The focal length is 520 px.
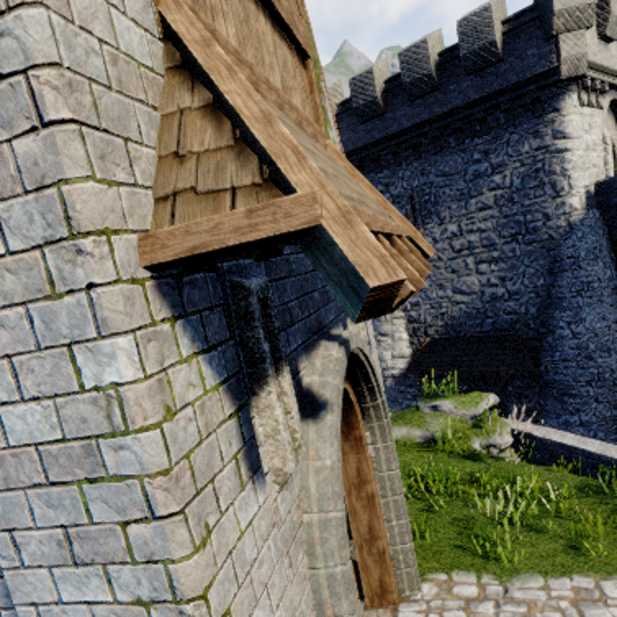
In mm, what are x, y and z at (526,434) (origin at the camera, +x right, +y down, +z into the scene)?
(5086, 3014, 12127)

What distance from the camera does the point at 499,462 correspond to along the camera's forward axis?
9854 millimetres

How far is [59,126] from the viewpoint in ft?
6.15

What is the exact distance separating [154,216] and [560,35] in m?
20.4

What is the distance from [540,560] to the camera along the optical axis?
7.11m

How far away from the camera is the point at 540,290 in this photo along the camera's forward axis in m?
20.9

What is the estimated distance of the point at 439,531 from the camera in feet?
27.3

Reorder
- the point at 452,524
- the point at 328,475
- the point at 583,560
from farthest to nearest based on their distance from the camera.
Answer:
the point at 452,524 → the point at 583,560 → the point at 328,475

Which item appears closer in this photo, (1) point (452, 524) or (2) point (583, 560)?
(2) point (583, 560)

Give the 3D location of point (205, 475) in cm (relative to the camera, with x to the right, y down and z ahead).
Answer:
(-46, 75, 225)

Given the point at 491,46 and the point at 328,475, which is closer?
the point at 328,475

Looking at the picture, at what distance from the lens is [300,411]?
3928 millimetres

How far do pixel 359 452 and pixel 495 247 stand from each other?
17309 mm

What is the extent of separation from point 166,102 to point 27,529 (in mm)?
2017

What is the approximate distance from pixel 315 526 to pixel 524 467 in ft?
27.3

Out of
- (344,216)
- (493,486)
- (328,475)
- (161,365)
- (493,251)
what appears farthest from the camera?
(493,251)

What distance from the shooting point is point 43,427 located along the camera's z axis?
2042mm

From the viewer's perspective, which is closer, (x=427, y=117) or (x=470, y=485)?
(x=470, y=485)

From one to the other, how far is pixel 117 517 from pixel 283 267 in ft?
8.38

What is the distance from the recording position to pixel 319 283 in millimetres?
5350

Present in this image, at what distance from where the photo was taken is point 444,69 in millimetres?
21614

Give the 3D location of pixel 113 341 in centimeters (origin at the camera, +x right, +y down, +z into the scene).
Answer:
(-72, 13, 192)

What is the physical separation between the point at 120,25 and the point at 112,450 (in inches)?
70.1
